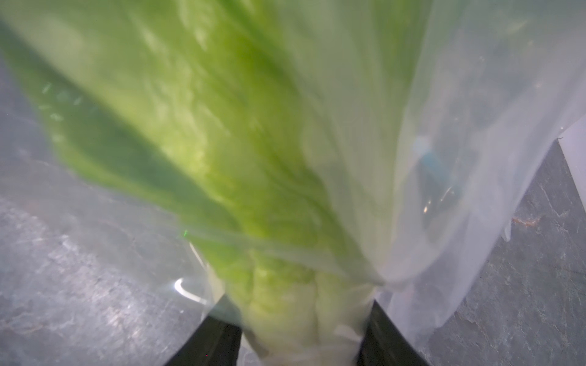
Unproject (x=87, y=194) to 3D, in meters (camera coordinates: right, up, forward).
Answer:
(-0.109, -0.008, 0.108)

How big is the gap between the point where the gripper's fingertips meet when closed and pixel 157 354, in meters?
0.09

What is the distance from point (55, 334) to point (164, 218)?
69 mm

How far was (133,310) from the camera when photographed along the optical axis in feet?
0.37

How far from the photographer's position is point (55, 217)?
103 millimetres

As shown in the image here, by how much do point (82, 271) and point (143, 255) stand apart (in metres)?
0.03

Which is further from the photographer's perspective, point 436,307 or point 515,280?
point 515,280

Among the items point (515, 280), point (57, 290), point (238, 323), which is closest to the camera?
point (238, 323)

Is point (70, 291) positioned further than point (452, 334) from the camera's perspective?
No

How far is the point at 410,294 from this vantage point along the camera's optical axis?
18.2 cm

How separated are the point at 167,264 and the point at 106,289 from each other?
3.0 cm

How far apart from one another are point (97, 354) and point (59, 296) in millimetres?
35

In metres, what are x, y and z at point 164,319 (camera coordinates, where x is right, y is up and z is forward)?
(-0.075, -0.076, 0.118)

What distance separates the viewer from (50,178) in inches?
4.06

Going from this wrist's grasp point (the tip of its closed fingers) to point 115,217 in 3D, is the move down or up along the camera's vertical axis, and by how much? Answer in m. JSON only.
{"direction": "up", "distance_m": 0.030}

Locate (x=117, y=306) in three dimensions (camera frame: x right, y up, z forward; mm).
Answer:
(-95, -65, 111)

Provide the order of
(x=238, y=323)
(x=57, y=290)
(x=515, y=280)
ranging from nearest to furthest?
(x=238, y=323), (x=57, y=290), (x=515, y=280)

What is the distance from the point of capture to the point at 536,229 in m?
0.25

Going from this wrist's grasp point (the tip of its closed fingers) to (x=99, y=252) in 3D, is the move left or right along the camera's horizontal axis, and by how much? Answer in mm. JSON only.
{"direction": "left", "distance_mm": 104}

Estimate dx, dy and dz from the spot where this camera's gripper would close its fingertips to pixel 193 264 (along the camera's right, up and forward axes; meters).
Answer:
(-0.061, 0.002, 0.028)

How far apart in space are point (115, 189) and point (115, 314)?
63 millimetres

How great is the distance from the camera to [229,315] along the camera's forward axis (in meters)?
0.08

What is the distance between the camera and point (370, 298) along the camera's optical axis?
8.5 centimetres

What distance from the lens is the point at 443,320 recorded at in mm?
194

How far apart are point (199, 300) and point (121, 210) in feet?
0.21

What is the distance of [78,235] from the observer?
0.11m
